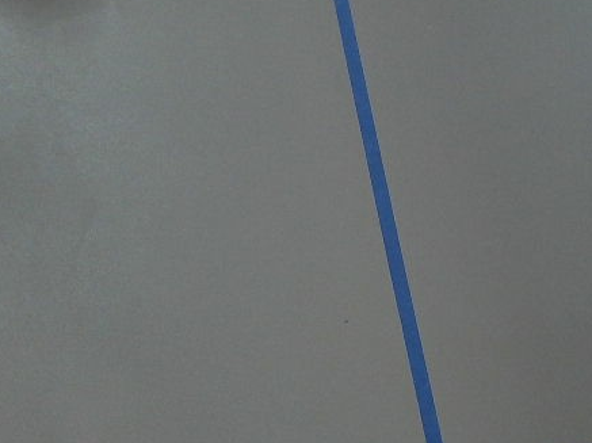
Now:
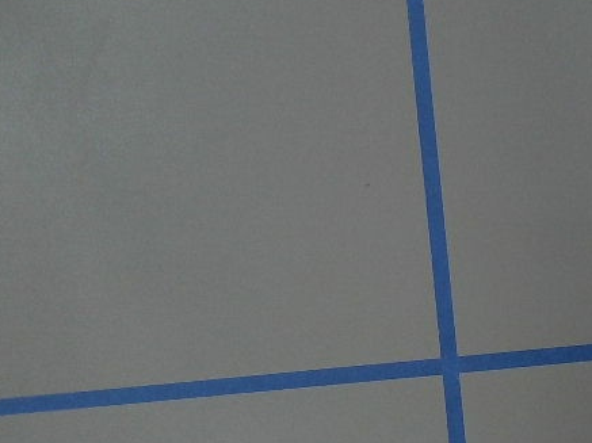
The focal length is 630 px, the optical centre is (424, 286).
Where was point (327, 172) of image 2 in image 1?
[306, 313]
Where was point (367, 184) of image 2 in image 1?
[346, 320]
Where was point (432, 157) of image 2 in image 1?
[403, 288]
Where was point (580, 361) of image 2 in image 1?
out of view
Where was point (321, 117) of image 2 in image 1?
[296, 263]
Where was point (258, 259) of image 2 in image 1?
[249, 404]
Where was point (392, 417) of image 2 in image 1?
out of view
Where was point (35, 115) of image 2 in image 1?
[31, 292]
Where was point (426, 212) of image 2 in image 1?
[403, 339]
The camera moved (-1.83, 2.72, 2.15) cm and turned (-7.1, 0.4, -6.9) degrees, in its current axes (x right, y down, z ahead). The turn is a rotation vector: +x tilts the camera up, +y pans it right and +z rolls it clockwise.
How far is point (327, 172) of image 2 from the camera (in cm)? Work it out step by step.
In image 1: (306, 313)
Lens distortion: small
Corrected for the turn = (306, 313) rotated by (7.1, -0.4, 6.9) degrees = (303, 220)
Shift in y = 220 - 172 = 48 px
Pixels from centre = 220 - 286 = -66 px
Depth = (focal length * move down - pixels from centre * move ahead) / shift = (630 * 2.72 - (-66) * 2.15) / 48 = (1713.6 - (-141.9)) / 48 = 1855.5 / 48 = 38.7 cm
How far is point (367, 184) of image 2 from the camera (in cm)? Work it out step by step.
In image 1: (346, 320)
Lens distortion: small
Corrected for the turn = (346, 320) rotated by (7.1, -0.4, 6.9) degrees = (343, 232)
Shift in y = 232 - 184 = 48 px
Pixels from centre = 232 - 286 = -54 px
Depth = (focal length * move down - pixels from centre * move ahead) / shift = (630 * 2.72 - (-54) * 2.15) / 48 = (1713.6 - (-116.1)) / 48 = 1829.7 / 48 = 38.1 cm
